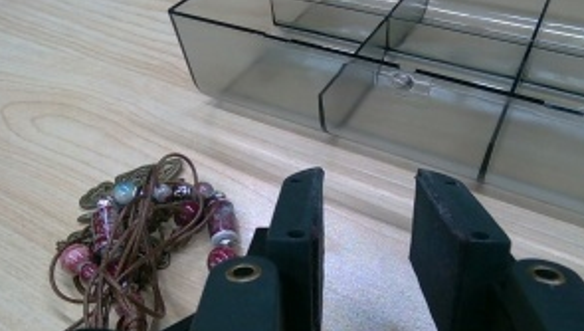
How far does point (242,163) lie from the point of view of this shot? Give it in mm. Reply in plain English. Around 169 millimetres.
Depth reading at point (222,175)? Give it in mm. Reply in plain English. 166 millimetres or so.
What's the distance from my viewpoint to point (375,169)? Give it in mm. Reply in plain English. About 159 millimetres from the camera.
